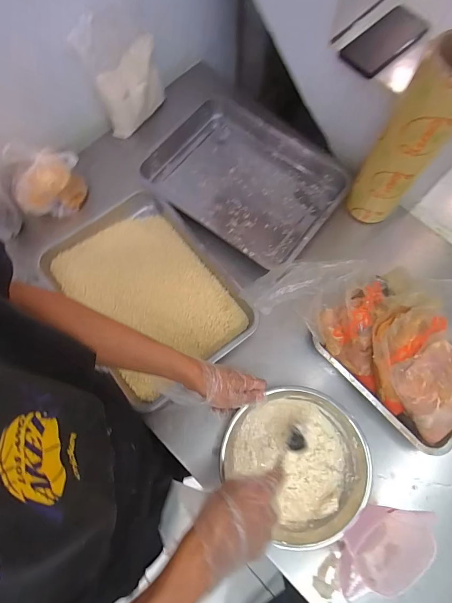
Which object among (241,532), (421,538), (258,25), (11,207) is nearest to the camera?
(241,532)

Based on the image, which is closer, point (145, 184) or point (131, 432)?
point (131, 432)

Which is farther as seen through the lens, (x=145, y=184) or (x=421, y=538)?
(x=145, y=184)

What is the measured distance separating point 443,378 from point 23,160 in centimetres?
82.9

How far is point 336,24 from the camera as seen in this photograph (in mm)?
604

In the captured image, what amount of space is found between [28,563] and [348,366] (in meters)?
0.52

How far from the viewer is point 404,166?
0.56 meters

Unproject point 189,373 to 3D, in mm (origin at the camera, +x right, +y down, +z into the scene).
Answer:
(-52, 102, 448)

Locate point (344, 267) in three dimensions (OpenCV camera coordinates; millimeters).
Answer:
(206, -56, 571)

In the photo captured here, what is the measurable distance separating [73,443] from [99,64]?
0.69 meters

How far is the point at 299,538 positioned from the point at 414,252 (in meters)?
0.61

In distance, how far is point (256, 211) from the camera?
0.72 m

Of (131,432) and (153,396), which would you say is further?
(153,396)

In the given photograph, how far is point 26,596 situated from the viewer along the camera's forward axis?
24.1cm

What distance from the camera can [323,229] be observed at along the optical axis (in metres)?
0.77

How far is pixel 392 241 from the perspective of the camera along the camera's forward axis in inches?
28.92

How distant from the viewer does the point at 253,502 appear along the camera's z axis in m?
0.35

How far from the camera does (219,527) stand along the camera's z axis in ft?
1.05

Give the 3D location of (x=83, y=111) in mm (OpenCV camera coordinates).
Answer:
(-304, -400, 720)

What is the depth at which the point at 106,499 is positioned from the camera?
0.34m

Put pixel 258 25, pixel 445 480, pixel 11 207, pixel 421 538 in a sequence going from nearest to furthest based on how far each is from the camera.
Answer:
1. pixel 421 538
2. pixel 445 480
3. pixel 11 207
4. pixel 258 25

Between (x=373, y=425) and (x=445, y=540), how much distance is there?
0.666 ft

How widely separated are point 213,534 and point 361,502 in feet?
0.92
